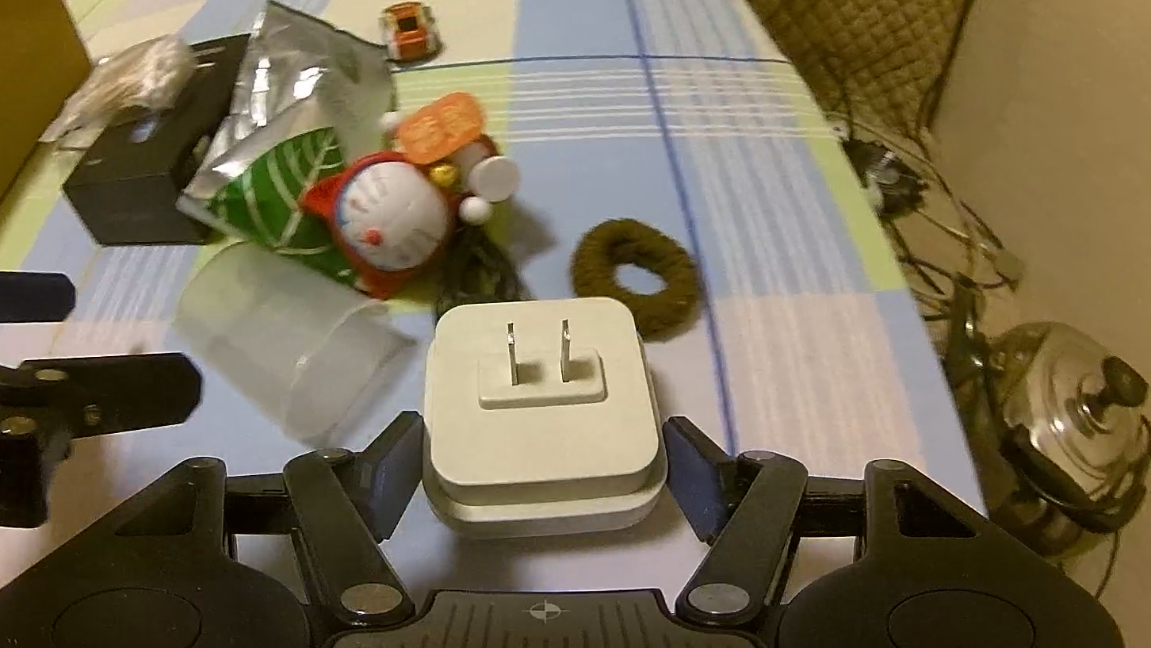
If the image were cropped to keep only x < width / 2, would the Doraemon toy seen at (387,218) be cut out? Answer: no
If a function returns true when its first argument is nearer the camera, does `check(the Doraemon toy seen at (387,218), the white plug adapter seen at (541,409))` return true? Answer: no
